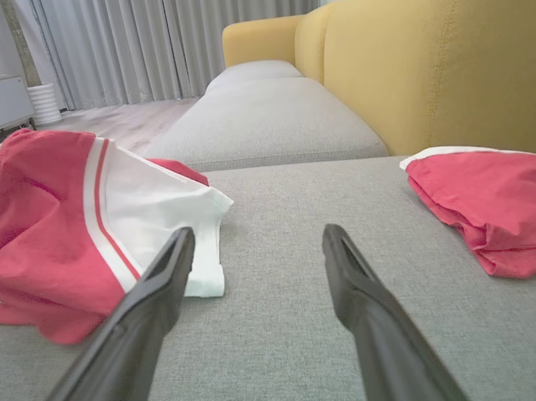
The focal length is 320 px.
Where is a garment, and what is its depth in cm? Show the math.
Pixel: (71, 211)
Opposite edges: (64, 342), (104, 138)
Size in pixels = √((104 − 64)² + (342 − 138)²) = 208 px
Real size ≈ 15.5 cm
Distance from the camera = focal length × real size ÷ size in pixels = 320 × 15.5 ÷ 208 = 23.8 cm
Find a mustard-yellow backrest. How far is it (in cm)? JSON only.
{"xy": [464, 44], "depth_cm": 51.1}
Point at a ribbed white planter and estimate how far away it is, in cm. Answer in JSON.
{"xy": [42, 93], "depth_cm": 292.1}
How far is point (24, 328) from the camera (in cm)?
23.4
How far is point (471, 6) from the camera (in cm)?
48.9
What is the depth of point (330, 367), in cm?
19.1
